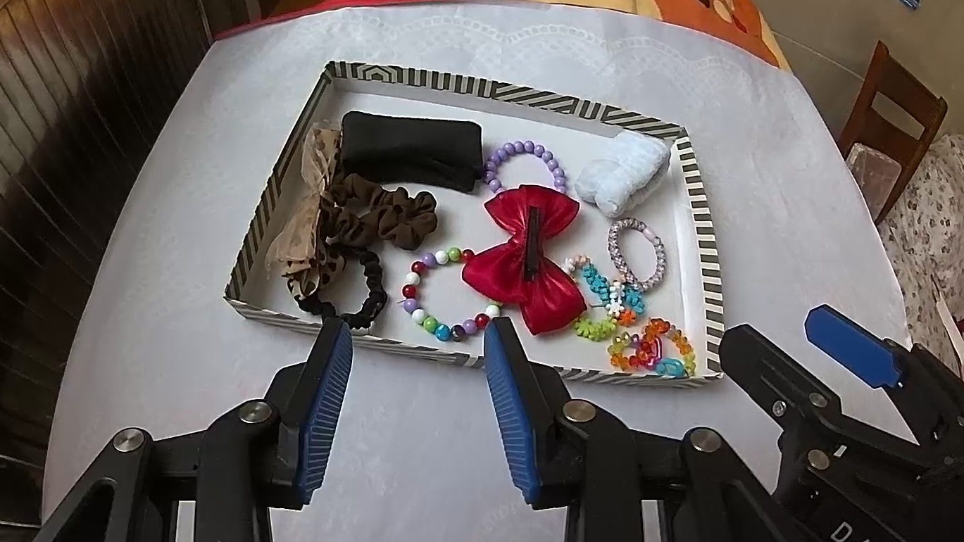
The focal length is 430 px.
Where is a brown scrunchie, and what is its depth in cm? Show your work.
Position in the image: (397, 217)
Edges: (321, 203), (434, 228)
Span in the image = √((434 − 321)² + (228 − 203)²) = 116 px
Physical span ≈ 8.0 cm
Distance from the camera = focal length × physical span / span in the image = 430 × 8.0 / 116 = 29.7 cm
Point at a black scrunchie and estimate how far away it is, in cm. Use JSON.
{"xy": [362, 319], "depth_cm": 26.3}
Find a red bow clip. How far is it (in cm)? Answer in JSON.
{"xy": [515, 272], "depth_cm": 28.1}
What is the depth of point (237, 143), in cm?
36.1
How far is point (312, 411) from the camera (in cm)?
7.6
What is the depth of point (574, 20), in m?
0.400
